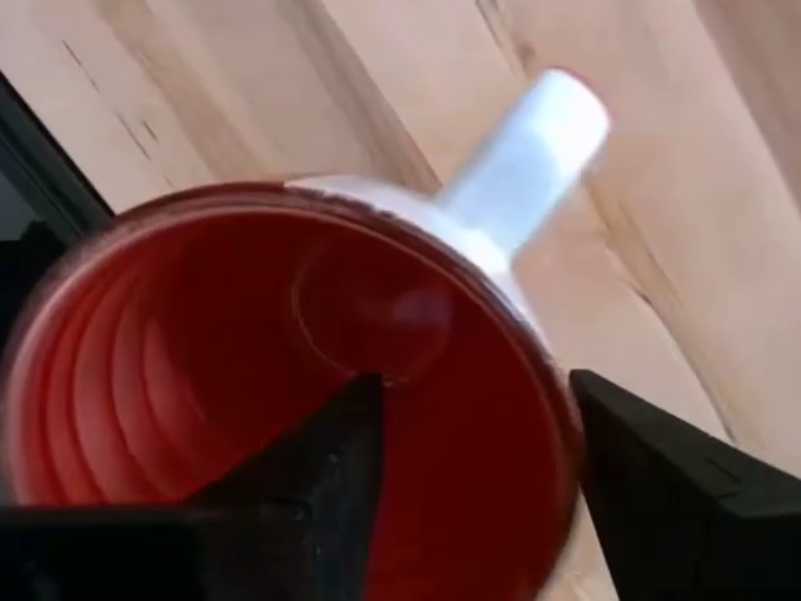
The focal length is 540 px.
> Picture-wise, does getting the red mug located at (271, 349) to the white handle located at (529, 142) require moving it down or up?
up
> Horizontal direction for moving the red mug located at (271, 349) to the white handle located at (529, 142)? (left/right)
right
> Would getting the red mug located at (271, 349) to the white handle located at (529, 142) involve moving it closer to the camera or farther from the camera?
closer
